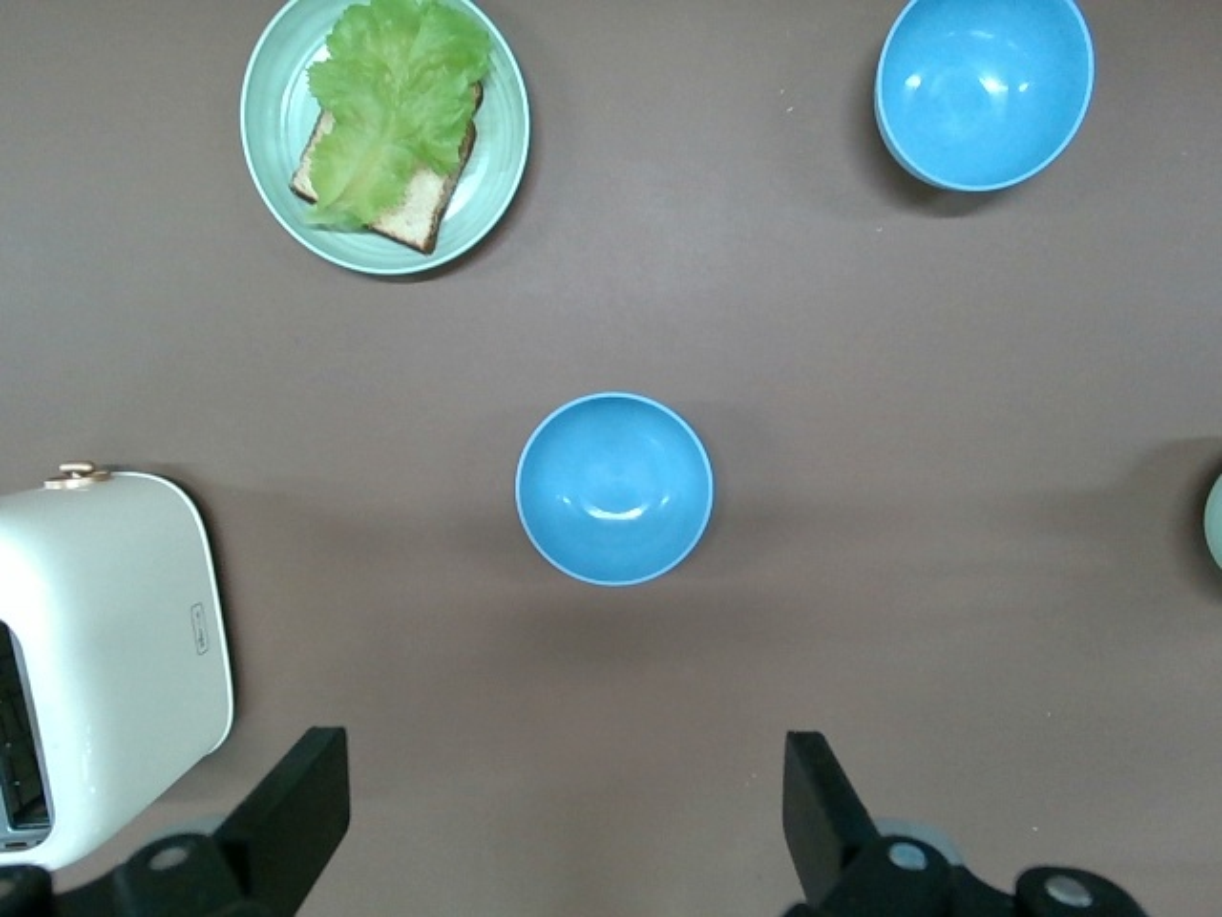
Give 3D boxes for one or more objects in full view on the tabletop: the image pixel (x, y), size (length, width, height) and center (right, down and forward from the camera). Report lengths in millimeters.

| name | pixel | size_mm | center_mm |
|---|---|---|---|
| blue bowl | [613, 488] | [133, 133, 44] | [3, 19, 539] |

